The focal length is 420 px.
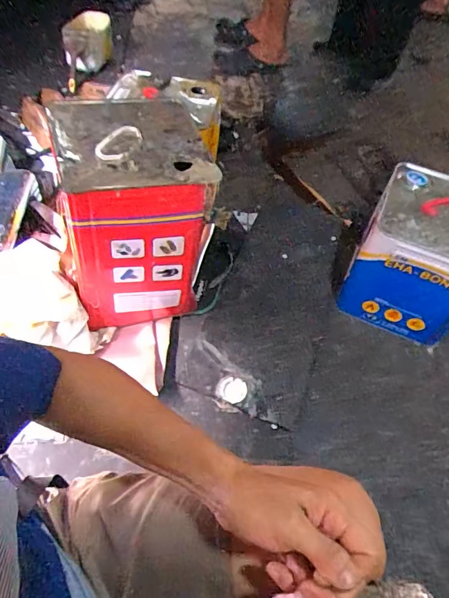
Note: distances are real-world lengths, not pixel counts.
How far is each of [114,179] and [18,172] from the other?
481 mm

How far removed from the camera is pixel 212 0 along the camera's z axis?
2.226 meters

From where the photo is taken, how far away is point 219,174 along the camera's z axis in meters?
0.637

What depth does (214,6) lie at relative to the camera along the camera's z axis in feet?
7.247

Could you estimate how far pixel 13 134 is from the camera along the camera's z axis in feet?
4.041

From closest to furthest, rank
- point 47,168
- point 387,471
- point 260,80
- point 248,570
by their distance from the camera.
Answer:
point 248,570
point 387,471
point 47,168
point 260,80

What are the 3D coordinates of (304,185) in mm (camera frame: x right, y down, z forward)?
(237, -335, 1242)

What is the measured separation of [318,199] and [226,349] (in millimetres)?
564

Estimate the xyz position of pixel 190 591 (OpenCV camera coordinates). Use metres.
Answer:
(-0.032, 0.275, 0.397)

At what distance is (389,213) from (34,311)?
2.176 ft

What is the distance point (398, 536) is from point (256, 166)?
0.990 m

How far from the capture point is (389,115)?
141.5 centimetres

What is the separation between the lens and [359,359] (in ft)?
2.931

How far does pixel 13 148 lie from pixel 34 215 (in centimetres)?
38.6

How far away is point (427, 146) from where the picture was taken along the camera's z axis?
1.376 m

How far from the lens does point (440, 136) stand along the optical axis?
1352mm

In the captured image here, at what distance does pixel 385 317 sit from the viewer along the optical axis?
2.975 feet

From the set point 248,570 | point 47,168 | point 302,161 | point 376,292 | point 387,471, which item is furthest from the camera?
point 302,161

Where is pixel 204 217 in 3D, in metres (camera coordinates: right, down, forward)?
(-0.033, -0.130, 0.675)

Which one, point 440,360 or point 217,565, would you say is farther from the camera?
point 440,360

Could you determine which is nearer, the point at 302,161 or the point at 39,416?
the point at 39,416

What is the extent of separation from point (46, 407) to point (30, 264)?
42.8 cm

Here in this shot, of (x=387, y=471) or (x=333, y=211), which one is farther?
(x=333, y=211)
